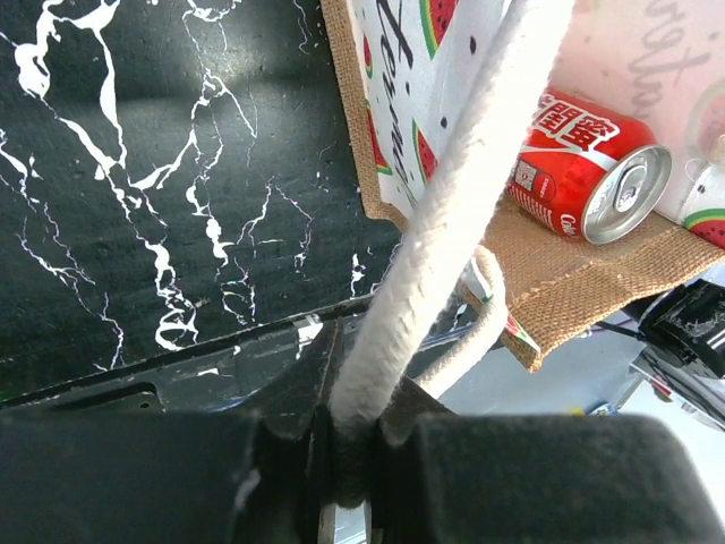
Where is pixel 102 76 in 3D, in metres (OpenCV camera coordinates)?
(-0.111, -0.087, 0.193)

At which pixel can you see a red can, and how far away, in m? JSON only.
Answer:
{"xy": [583, 170], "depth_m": 0.208}

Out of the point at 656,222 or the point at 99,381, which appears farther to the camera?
the point at 99,381

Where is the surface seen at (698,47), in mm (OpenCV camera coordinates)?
(154, -102, 196)

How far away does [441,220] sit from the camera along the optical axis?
0.066m

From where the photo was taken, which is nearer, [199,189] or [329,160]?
[199,189]

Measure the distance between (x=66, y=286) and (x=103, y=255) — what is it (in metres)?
0.028

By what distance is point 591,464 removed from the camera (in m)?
0.031

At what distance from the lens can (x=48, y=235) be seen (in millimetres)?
223

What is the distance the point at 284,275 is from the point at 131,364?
11.9cm

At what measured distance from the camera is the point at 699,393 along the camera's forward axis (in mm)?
702

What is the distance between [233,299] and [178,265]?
0.157 ft

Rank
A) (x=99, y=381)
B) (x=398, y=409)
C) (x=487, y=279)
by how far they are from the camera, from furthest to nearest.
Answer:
(x=99, y=381) → (x=487, y=279) → (x=398, y=409)

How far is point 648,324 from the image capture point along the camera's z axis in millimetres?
469

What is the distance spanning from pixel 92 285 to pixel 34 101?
0.102m

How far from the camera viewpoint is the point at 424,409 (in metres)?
0.078

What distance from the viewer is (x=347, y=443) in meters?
0.077

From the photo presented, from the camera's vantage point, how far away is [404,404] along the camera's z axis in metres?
0.081
